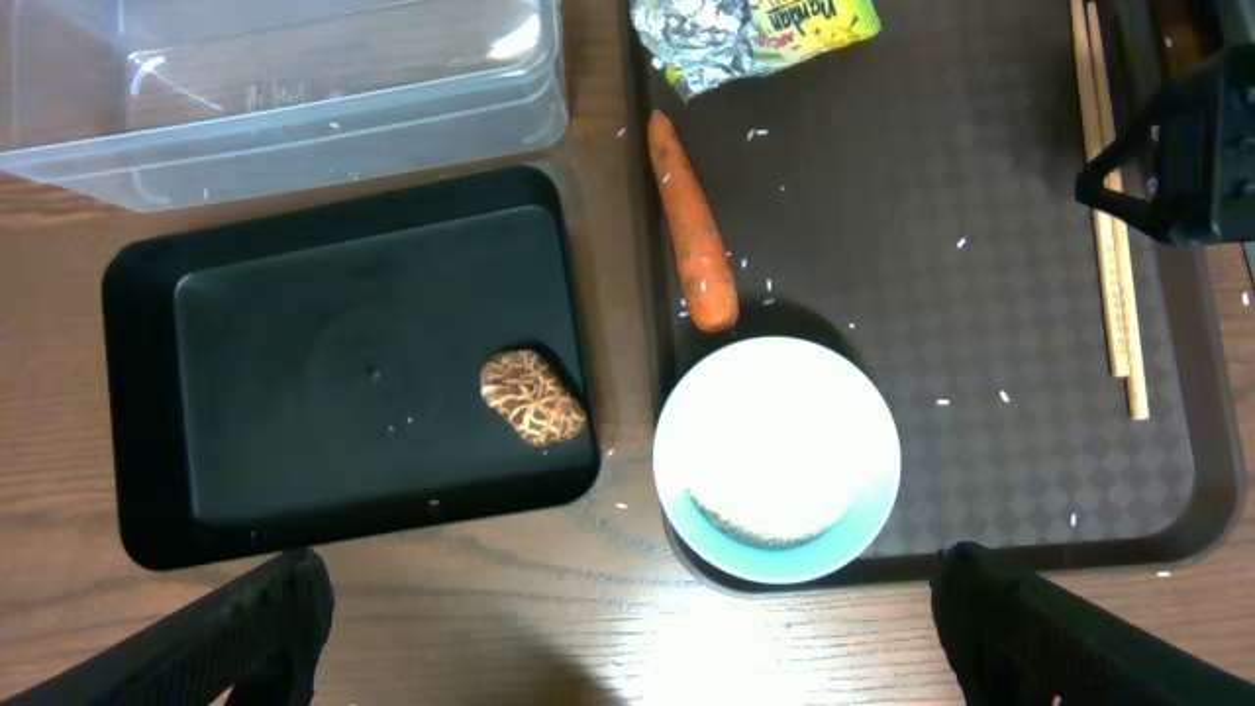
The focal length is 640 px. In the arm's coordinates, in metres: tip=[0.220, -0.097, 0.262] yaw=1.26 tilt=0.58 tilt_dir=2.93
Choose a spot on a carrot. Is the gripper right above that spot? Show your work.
Carrot: pixel (708, 283)
Spot straight below the gripper: (657, 477)
Error right in the picture ~ 0.026 m
Error up in the picture ~ 0.101 m
Picture right, in the arm's axes = (cos(yaw), sin(yaw)) = (cos(1.26), sin(1.26)) = (0.306, 0.952)
Picture up, in the arm's axes = (-sin(yaw), cos(yaw)) = (-0.952, 0.306)
Move = error right * picture right + error up * picture up = 0.026 * (0.306, 0.952) + 0.101 * (-0.952, 0.306) = (-0.088, 0.056) m
New position = tip + move = (0.220, -0.097) + (-0.088, 0.056) = (0.132, -0.041) m
Distance to move = sqrt((-0.088)**2 + 0.056**2) = 0.104 m
Lined up (within 0.02 m)? 0.104 >= 0.02, so no
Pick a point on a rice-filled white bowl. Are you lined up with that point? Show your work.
Rice-filled white bowl: pixel (777, 452)
Spot straight below the gripper: (657, 477)
Error right in the picture ~ 0.064 m
Error up in the picture ~ 0.012 m
Picture right, in the arm's axes = (cos(yaw), sin(yaw)) = (cos(1.26), sin(1.26)) = (0.306, 0.952)
Picture up, in the arm's axes = (-sin(yaw), cos(yaw)) = (-0.952, 0.306)
Move = error right * picture right + error up * picture up = 0.064 * (0.306, 0.952) + 0.012 * (-0.952, 0.306) = (0.008, 0.065) m
New position = tip + move = (0.220, -0.097) + (0.008, 0.065) = (0.228, -0.032) m
Distance to move = sqrt(0.008**2 + 0.065**2) = 0.065 m
Lined up (within 0.02 m)? 0.065 >= 0.02, so no
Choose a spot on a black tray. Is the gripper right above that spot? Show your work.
Black tray: pixel (306, 326)
Spot straight below the gripper: (657, 477)
Error right in the picture ~ -0.216 m
Error up in the picture ~ 0.083 m
Picture right, in the arm's axes = (cos(yaw), sin(yaw)) = (cos(1.26), sin(1.26)) = (0.306, 0.952)
Picture up, in the arm's axes = (-sin(yaw), cos(yaw)) = (-0.952, 0.306)
Move = error right * picture right + error up * picture up = -0.216 * (0.306, 0.952) + 0.083 * (-0.952, 0.306) = (-0.145, -0.180) m
New position = tip + move = (0.220, -0.097) + (-0.145, -0.180) = (0.075, -0.277) m
Distance to move = sqrt((-0.145)**2 + (-0.180)**2) = 0.231 m
Lined up (within 0.02 m)? 0.231 >= 0.02, so no
